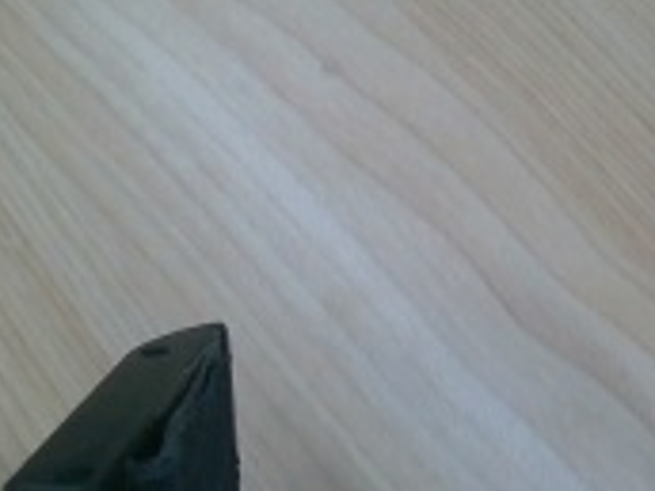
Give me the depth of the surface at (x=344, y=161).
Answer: Around 177 mm
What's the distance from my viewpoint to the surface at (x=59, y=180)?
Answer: Around 165 mm
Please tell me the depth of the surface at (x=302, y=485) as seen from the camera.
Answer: Around 145 mm
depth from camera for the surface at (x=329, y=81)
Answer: Around 186 mm
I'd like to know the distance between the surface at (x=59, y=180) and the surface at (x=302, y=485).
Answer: Around 74 mm
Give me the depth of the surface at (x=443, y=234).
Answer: Around 173 mm
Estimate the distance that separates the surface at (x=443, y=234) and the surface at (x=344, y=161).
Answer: Around 26 mm
